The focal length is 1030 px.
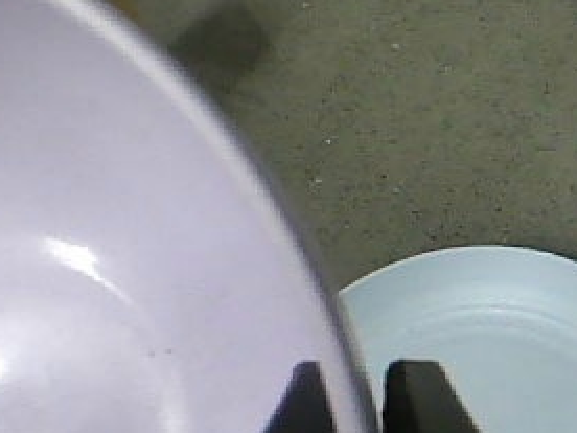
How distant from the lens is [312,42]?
0.72m

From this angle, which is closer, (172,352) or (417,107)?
(172,352)

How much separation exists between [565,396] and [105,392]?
349mm

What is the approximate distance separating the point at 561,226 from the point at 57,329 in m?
0.42

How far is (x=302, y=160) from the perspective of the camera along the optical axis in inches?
25.67

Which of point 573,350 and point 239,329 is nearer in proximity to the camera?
point 239,329

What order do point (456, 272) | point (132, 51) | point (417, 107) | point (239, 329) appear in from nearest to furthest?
point (132, 51) < point (239, 329) < point (456, 272) < point (417, 107)

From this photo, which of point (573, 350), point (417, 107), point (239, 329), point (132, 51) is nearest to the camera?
point (132, 51)

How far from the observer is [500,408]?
0.48 metres

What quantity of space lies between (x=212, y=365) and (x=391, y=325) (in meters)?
0.38

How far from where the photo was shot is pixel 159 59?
0.12 meters

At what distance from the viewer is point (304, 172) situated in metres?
0.64

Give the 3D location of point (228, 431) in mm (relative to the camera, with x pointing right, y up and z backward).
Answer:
(-8, -31, -152)

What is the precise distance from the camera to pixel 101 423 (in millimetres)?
162

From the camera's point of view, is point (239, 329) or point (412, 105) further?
point (412, 105)

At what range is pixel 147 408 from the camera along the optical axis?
160 millimetres

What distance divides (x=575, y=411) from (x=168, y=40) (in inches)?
17.65

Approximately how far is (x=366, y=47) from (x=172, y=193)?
566mm

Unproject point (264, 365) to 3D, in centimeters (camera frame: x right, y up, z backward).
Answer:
(-0.3, -2.0, -14.5)

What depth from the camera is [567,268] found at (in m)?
0.49

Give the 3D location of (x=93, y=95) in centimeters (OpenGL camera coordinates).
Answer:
(-2.6, 1.6, -14.0)

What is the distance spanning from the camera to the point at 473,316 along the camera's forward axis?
0.51 m

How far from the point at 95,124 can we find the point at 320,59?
573mm
